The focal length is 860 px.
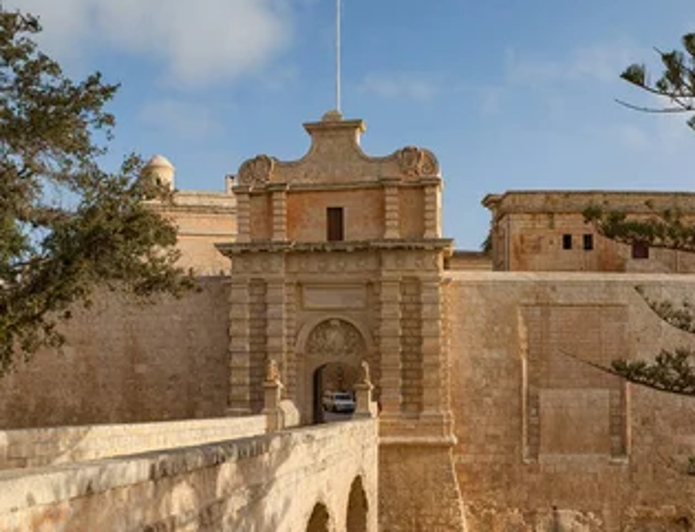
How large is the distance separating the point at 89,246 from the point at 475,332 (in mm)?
9565

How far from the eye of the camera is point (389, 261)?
19743 millimetres

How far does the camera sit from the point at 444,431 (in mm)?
19107

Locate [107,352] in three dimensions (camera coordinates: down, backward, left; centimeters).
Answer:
(220, -2233, 599)

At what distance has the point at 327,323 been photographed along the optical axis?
20381 mm

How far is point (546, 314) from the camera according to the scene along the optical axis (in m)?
20.5

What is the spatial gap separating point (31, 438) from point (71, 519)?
244 inches

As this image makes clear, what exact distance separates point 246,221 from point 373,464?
6.47 m

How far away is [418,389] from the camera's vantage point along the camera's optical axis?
1951cm

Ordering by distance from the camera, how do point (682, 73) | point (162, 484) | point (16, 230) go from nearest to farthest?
1. point (162, 484)
2. point (682, 73)
3. point (16, 230)

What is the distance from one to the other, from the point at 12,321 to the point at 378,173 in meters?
8.74

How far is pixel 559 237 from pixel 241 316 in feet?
33.5

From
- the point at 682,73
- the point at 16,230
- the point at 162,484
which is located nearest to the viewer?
the point at 162,484

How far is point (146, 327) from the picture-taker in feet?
72.8

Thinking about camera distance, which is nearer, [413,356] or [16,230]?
[16,230]

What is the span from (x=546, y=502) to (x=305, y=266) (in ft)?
26.1

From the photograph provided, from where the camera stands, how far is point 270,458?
848 cm

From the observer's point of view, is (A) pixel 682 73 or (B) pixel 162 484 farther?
(A) pixel 682 73

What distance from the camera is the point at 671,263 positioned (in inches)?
979

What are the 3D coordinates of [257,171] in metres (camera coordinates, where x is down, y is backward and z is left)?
(-2.17, -20.69, 2.06)

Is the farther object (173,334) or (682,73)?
(173,334)

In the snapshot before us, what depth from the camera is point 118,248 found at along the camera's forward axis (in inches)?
573

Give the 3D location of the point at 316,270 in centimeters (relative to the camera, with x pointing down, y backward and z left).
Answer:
(13, -2029, 68)
